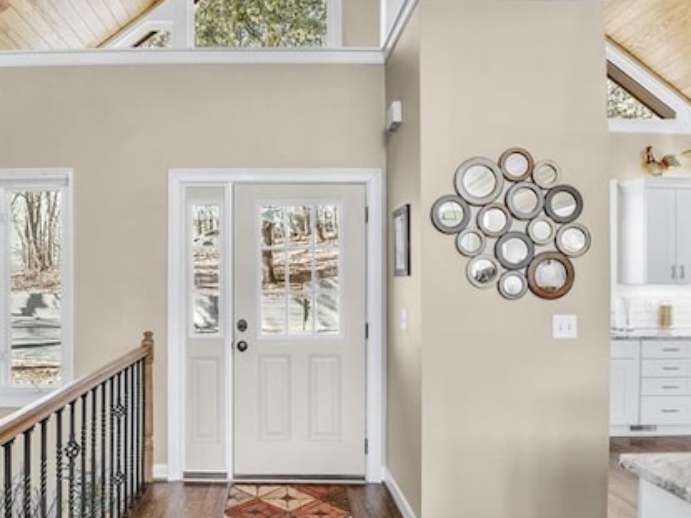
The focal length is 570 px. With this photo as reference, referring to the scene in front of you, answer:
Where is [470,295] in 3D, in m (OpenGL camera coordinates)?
(0.61, -0.19, -2.93)

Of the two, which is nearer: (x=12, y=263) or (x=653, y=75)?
(x=12, y=263)

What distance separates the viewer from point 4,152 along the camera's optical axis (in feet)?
12.2

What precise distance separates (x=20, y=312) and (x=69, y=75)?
1.66 m

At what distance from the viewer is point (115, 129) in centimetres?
377

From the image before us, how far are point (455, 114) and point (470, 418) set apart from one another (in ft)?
4.98

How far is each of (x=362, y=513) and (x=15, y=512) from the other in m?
2.47

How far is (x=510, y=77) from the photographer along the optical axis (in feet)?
9.84

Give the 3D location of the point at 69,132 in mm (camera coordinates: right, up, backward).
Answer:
(-1885, 864, -3753)

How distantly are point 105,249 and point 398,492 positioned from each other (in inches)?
96.3

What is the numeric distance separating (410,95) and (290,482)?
2523 millimetres

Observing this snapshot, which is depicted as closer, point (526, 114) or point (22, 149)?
point (526, 114)

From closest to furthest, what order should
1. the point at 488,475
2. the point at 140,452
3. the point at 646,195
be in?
1. the point at 488,475
2. the point at 140,452
3. the point at 646,195

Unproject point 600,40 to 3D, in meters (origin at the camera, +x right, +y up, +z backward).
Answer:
(1.24, 1.07, -3.05)

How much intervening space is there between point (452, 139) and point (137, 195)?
2.09 m

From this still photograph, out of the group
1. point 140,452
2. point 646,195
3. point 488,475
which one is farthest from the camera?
point 646,195

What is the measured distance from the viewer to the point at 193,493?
344 cm

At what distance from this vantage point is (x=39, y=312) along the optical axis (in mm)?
3742

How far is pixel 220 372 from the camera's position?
12.3 ft

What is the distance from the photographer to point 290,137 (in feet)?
12.7

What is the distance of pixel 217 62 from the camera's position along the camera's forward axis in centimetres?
386

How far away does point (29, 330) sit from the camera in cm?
373

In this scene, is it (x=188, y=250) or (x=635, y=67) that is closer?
(x=188, y=250)
